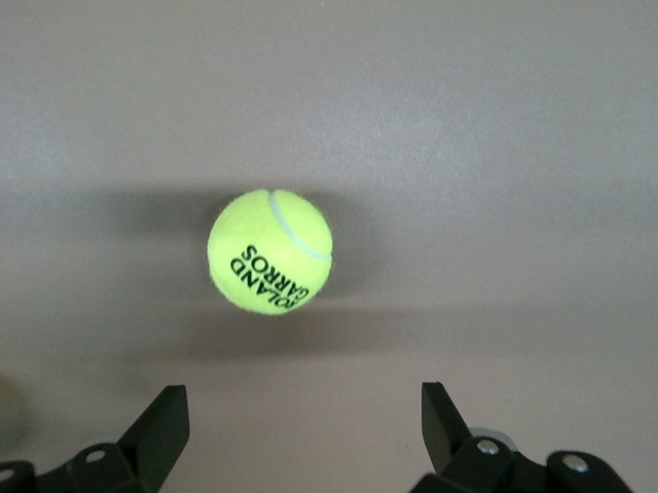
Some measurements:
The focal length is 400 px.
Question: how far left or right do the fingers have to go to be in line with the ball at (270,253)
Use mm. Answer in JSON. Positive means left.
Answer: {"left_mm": 19}

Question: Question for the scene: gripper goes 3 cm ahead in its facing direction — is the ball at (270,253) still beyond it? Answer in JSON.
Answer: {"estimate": true}

